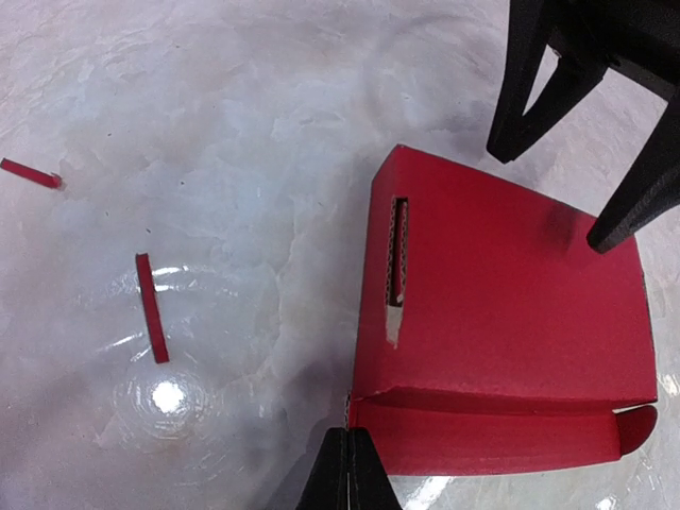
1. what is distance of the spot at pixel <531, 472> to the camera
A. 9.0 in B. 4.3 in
B. 4.3 in
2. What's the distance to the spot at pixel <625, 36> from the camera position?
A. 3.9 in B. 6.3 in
A. 3.9 in
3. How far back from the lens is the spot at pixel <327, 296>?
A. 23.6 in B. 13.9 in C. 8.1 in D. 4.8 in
D. 4.8 in
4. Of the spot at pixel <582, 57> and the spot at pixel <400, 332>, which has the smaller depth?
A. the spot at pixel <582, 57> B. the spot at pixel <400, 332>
B. the spot at pixel <400, 332>
